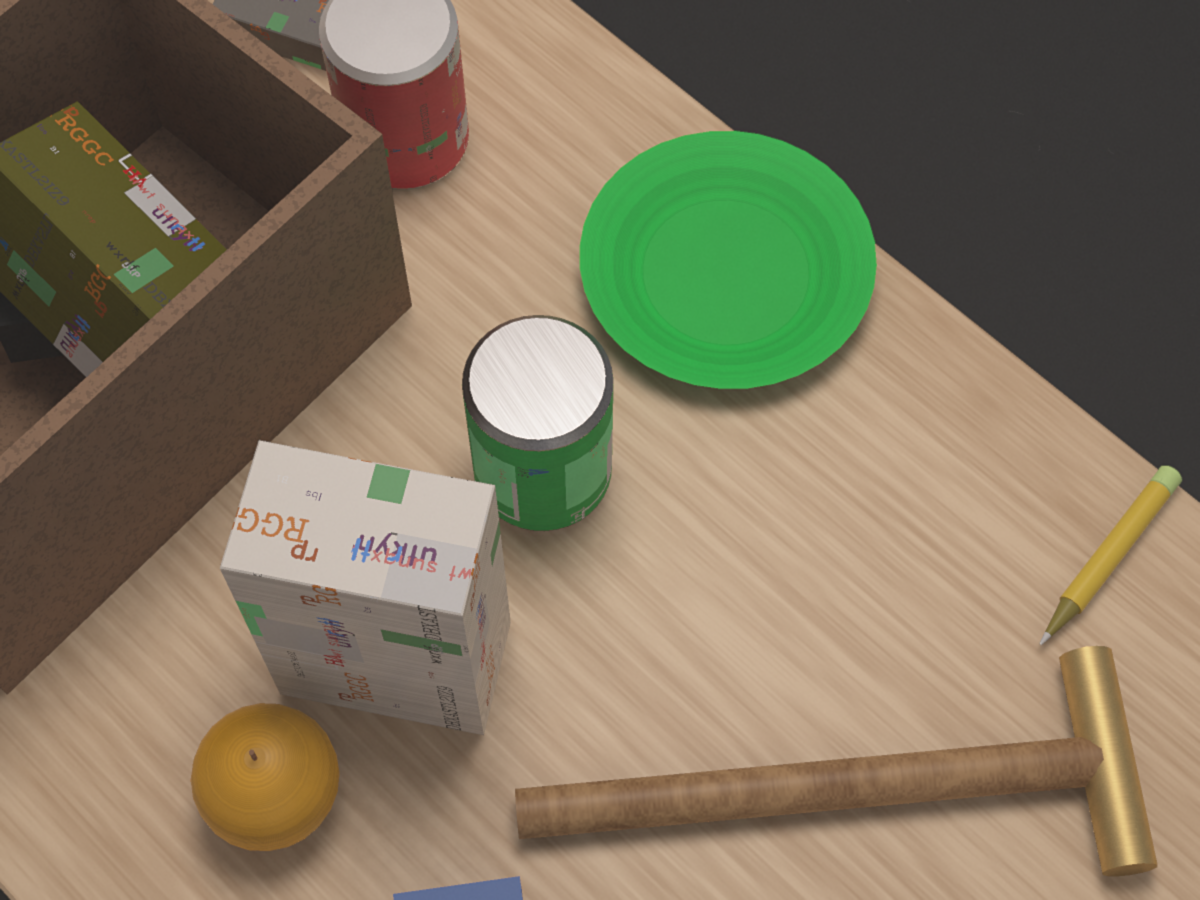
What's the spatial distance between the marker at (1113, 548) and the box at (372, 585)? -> 409 mm
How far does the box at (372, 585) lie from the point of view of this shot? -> 833 mm
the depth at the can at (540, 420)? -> 942 mm
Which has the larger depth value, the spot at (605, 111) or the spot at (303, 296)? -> the spot at (605, 111)
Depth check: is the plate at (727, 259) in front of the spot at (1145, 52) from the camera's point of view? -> yes
